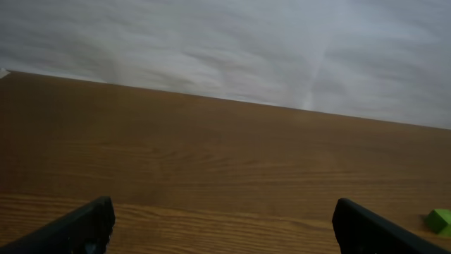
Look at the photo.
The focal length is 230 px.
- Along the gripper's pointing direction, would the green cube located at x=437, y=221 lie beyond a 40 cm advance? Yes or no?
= no
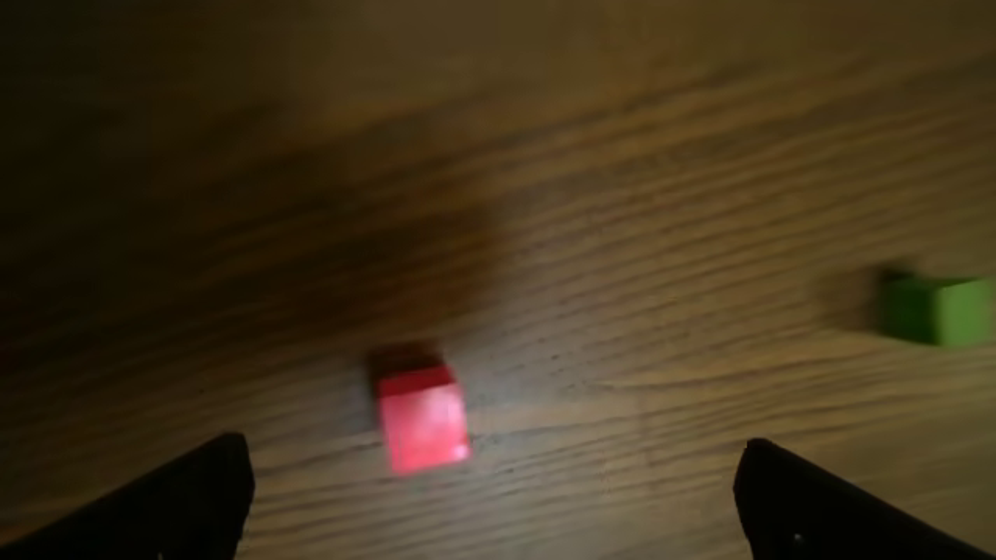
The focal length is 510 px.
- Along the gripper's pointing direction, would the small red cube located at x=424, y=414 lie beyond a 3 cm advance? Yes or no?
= yes
